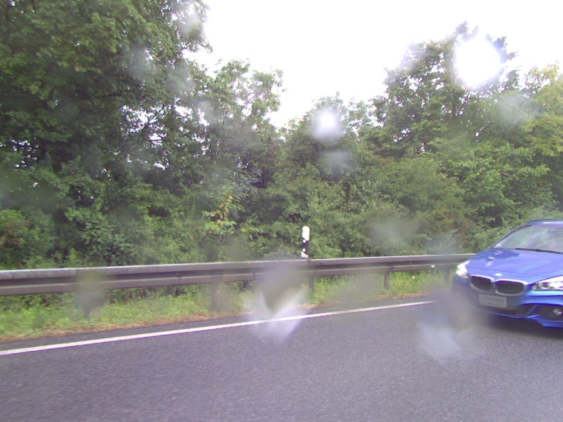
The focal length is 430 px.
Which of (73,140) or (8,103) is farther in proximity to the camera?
(73,140)

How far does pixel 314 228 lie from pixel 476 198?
27.6 feet

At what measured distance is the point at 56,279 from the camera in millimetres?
5439

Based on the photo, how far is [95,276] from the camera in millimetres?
5746

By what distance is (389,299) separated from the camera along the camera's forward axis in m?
8.24

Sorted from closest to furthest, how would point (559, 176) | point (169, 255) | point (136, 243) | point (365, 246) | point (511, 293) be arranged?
point (511, 293) < point (169, 255) < point (136, 243) < point (365, 246) < point (559, 176)

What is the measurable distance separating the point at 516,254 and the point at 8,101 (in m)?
9.43

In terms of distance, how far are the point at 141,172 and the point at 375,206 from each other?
20.4 feet

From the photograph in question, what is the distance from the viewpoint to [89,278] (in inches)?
225

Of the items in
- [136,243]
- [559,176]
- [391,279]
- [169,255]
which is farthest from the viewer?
[559,176]

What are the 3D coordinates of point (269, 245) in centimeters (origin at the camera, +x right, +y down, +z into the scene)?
(-33, 85, 1094)

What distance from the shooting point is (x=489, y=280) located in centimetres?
738

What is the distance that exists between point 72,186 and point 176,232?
7.86 ft

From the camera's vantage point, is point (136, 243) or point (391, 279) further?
point (391, 279)

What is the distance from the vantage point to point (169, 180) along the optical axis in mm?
11248

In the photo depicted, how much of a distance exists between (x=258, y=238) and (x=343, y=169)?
4.50 meters

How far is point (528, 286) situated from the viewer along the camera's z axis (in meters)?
6.95

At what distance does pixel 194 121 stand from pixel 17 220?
5524 millimetres

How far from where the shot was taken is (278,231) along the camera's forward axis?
10731mm

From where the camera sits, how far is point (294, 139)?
1289 centimetres

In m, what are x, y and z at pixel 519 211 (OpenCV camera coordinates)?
(9.20, 0.03, 17.94)

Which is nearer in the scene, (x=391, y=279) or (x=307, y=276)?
(x=307, y=276)

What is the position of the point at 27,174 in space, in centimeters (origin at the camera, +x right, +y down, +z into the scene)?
(-533, -73, 860)
